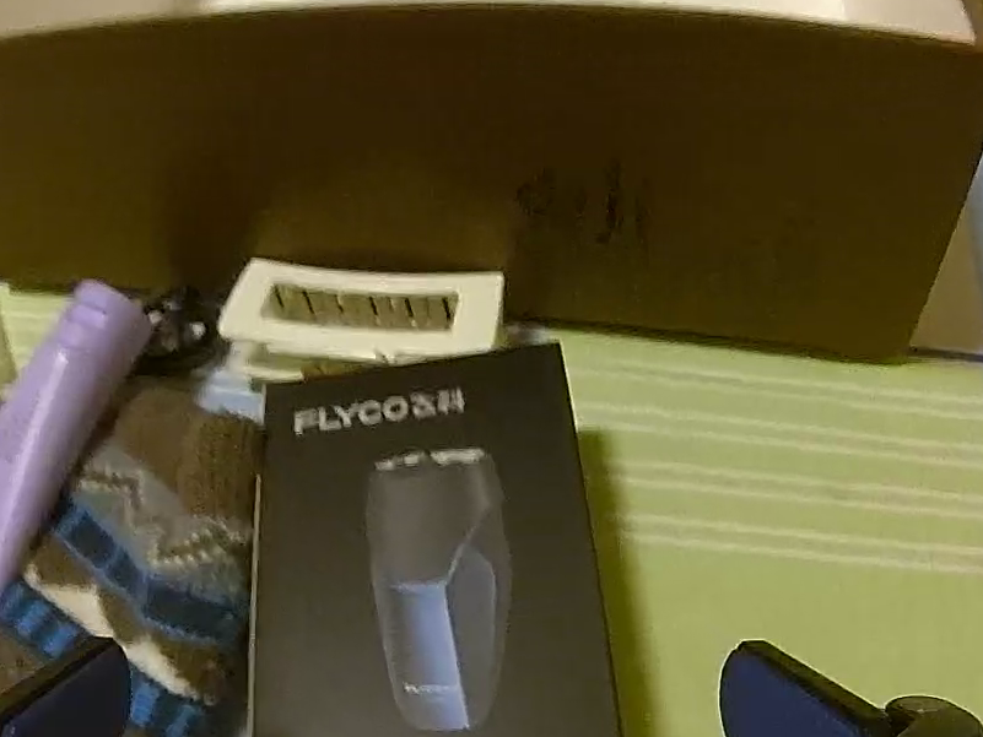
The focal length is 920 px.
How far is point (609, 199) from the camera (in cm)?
23.6
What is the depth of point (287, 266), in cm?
28.7
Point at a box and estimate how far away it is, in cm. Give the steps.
Pixel: (430, 655)
Edge pixels: (253, 624), (599, 594)
Apparent span = sqrt((599 - 253)^2 + (624 - 594)^2) = 347 px
True span: about 7.7 cm
Depth = focal length * true span / apparent span = 920 * 7.7 / 347 = 20.4 cm
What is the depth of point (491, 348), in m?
0.259
